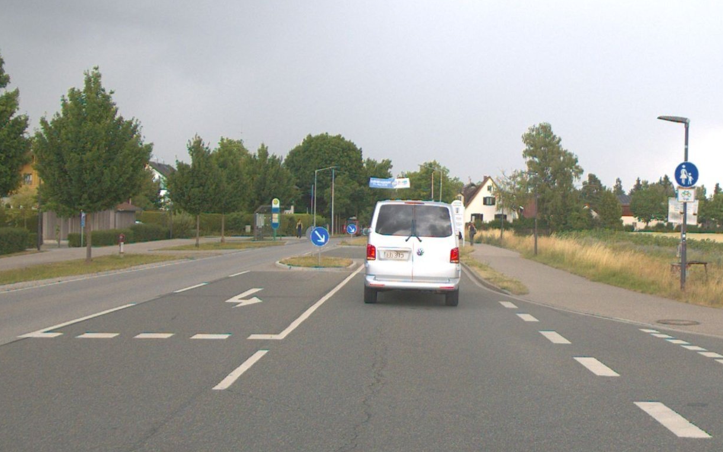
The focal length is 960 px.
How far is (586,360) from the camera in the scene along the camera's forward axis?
11.0m

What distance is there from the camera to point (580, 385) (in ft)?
29.9

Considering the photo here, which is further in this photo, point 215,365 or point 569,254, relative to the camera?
point 569,254

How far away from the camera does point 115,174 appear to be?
38521mm

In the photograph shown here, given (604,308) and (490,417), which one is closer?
(490,417)

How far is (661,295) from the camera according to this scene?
22.7 meters

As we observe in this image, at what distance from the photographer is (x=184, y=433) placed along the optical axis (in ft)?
23.1

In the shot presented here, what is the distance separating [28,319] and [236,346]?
194 inches

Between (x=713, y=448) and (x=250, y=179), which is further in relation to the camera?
(x=250, y=179)

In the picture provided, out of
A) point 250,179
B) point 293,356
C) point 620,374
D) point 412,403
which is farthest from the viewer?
point 250,179

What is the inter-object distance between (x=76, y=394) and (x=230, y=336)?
4.46m

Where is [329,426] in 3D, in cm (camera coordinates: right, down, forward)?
(-24, 144, 725)

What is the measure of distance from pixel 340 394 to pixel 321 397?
1.08ft

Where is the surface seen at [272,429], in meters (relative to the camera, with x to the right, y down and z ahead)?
(-0.66, 1.45, 7.22)

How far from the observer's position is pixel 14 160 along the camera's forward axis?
28.0 meters

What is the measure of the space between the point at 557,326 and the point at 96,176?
2729 centimetres

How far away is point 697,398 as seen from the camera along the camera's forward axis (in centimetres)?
837

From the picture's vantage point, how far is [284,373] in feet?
32.5

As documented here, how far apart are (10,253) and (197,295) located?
2929 cm

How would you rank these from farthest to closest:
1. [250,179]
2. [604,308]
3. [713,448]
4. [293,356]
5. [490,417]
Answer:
[250,179]
[604,308]
[293,356]
[490,417]
[713,448]

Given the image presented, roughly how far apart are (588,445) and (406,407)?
6.13ft

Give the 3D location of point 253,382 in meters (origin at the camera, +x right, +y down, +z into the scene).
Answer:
(-1.02, 1.43, 9.28)

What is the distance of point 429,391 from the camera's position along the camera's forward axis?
351 inches
